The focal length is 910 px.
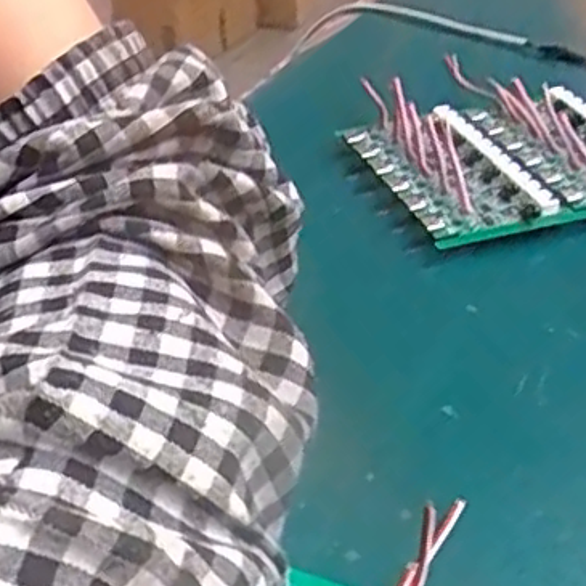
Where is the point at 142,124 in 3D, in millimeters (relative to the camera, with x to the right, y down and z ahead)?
(-40, -45, 248)

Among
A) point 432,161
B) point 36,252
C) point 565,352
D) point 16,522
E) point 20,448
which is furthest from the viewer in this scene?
point 432,161

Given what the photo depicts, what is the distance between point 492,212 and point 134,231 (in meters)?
0.185

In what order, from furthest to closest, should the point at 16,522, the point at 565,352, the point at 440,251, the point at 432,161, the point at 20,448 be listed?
1. the point at 432,161
2. the point at 440,251
3. the point at 565,352
4. the point at 20,448
5. the point at 16,522

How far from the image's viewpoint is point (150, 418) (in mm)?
177

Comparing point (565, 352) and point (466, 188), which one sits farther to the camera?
point (466, 188)

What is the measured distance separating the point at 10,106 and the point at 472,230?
0.189 metres

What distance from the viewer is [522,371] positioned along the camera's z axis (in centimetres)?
31.5

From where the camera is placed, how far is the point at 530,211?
1.213ft

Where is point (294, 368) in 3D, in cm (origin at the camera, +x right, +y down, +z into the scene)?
(0.0, 1.9, 23.4)

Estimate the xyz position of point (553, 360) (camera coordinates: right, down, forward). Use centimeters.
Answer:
(8.9, 2.3, 31.5)

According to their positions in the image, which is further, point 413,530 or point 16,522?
point 413,530

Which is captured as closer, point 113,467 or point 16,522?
point 16,522

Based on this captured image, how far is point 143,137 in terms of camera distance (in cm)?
24.9

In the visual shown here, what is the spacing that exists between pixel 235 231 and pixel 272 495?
8.2cm

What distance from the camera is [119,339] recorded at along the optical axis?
7.90 inches

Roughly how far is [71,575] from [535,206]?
27.1cm

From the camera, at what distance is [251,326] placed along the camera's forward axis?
235 millimetres

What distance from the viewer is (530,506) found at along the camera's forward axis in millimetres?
256

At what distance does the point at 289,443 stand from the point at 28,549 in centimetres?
6.9

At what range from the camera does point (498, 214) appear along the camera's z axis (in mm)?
374

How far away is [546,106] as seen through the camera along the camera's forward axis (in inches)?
17.13

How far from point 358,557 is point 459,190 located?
0.620 ft
